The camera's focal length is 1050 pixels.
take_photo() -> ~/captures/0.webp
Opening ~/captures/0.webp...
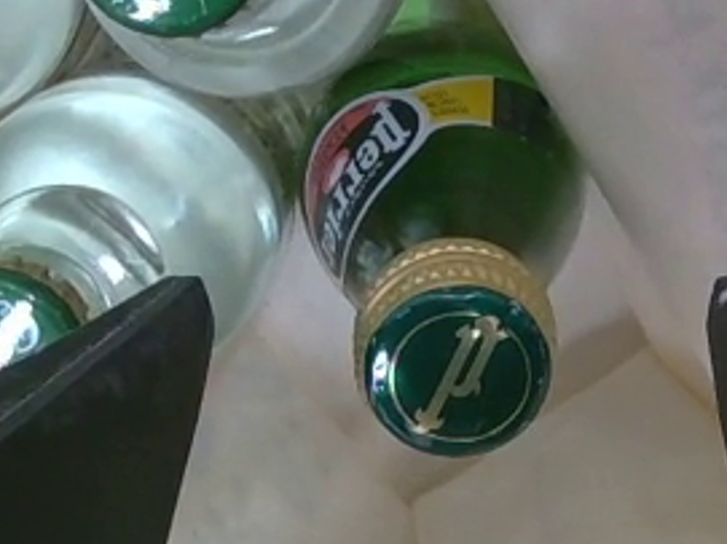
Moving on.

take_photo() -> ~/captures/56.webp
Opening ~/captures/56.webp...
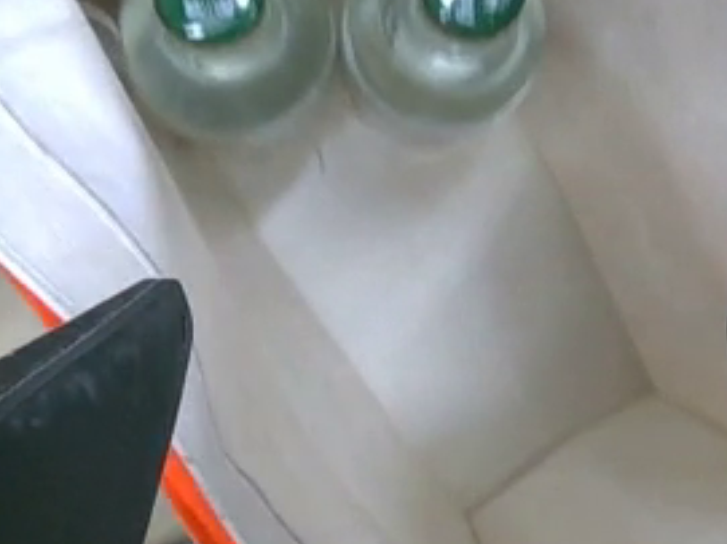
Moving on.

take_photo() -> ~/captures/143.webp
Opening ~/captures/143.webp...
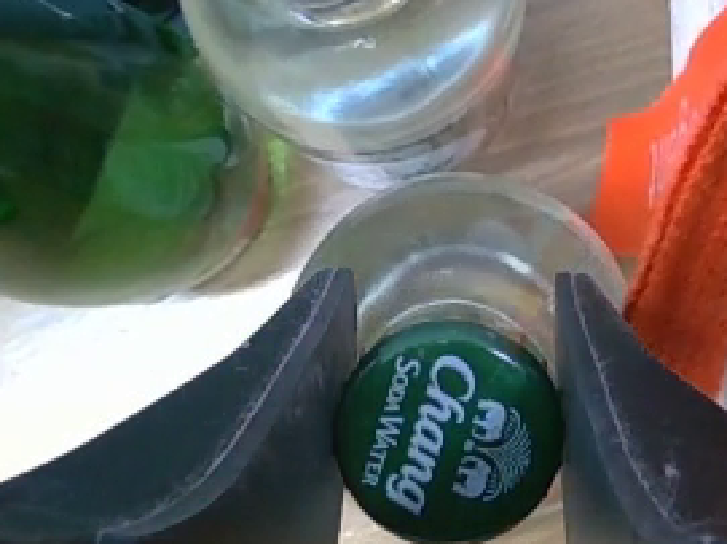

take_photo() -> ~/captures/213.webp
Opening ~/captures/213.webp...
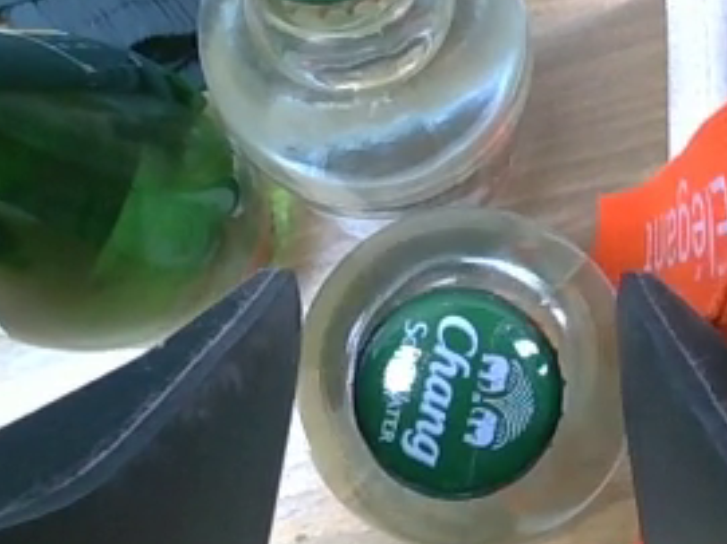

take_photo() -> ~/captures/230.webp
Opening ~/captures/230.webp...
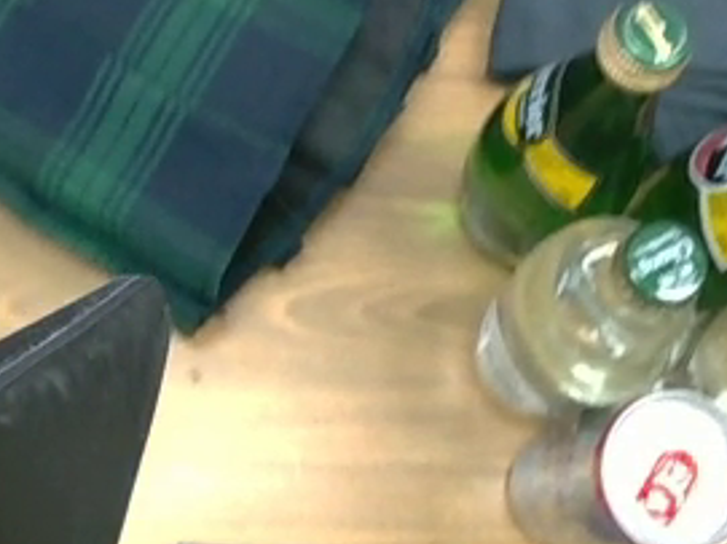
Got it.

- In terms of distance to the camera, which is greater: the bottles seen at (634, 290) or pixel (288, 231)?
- Looks like pixel (288, 231).
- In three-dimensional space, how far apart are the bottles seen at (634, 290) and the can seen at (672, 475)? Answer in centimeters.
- Estimated: 6.5 cm.
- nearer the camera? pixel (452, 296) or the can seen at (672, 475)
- The can seen at (672, 475) is nearer the lens.
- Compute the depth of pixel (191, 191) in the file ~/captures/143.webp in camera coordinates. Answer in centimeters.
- Looks like 23.5 cm.
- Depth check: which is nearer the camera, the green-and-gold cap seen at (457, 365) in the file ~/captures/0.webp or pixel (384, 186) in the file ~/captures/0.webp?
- The green-and-gold cap seen at (457, 365) in the file ~/captures/0.webp sits closer.
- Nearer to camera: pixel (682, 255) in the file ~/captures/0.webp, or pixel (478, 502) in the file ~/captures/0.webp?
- It's pixel (682, 255) in the file ~/captures/0.webp.
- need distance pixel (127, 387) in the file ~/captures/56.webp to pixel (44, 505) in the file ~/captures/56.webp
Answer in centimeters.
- 2.5 cm
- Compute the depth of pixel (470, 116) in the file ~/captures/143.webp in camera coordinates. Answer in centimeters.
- 21.2 cm, roughly.
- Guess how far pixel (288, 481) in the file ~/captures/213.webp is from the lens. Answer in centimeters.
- Its depth is about 30.5 cm.
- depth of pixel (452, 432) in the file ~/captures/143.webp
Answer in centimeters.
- Close to 9.2 cm.
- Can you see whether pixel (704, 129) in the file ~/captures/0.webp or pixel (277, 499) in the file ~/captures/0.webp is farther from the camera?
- Pixel (277, 499) in the file ~/captures/0.webp is further.
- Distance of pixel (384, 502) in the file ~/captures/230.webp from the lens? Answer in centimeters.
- Its depth is about 45.3 cm.
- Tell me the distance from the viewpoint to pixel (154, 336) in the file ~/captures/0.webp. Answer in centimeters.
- 13.3 cm from the camera.
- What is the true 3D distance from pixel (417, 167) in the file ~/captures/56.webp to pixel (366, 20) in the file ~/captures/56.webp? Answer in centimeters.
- The distance is about 12.8 cm.
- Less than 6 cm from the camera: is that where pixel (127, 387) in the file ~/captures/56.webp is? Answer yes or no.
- no
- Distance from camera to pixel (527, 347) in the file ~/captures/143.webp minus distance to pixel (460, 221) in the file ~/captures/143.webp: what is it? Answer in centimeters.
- My estimate is -3.9 cm.
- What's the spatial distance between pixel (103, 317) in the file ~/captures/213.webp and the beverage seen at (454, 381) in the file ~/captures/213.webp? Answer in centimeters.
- That's roughly 11.7 cm.
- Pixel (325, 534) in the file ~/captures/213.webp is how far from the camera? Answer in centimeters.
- Close to 30.3 cm.
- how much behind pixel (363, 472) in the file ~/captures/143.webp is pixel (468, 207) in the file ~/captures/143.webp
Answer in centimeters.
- Looks like 7.3 cm.
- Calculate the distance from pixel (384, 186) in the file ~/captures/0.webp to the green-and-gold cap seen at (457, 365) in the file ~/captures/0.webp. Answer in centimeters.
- Roughly 5.6 cm.
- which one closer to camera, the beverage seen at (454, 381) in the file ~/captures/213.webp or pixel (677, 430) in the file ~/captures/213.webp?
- Looks like pixel (677, 430) in the file ~/captures/213.webp.
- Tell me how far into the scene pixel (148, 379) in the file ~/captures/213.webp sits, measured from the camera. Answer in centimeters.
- It's 10.9 cm away.
